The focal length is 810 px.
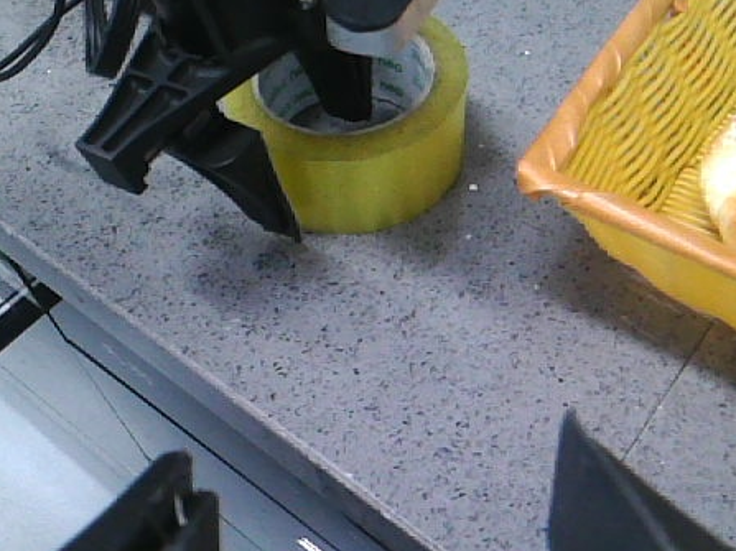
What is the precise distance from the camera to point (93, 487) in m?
1.166

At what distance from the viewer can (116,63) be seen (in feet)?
0.876

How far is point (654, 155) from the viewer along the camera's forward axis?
1.131ft

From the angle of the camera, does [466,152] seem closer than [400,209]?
No

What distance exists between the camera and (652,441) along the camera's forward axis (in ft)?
0.991

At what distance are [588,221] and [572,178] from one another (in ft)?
0.053

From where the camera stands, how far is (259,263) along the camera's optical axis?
14.22 inches

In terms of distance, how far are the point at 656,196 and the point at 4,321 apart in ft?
1.579

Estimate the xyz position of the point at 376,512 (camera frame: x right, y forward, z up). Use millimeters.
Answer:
(3, 294, -86)

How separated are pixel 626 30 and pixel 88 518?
1045mm

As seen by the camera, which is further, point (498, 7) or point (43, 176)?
point (498, 7)

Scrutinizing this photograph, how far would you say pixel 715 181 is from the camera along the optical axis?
0.314 metres

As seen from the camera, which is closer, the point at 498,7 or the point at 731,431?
the point at 731,431

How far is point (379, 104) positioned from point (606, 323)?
165mm

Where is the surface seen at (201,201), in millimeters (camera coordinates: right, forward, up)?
(-79, 385, 35)

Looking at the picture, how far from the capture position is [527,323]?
1.100 feet

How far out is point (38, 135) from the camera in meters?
0.418

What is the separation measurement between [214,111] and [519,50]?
8.09 inches

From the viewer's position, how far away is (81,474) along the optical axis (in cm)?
117.9

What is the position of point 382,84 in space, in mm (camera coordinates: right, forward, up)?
(7, 411, 97)

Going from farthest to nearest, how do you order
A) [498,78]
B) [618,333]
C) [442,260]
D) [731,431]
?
[498,78] → [442,260] → [618,333] → [731,431]

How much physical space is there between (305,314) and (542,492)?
0.394ft

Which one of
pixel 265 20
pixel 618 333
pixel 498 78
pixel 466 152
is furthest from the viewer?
pixel 498 78
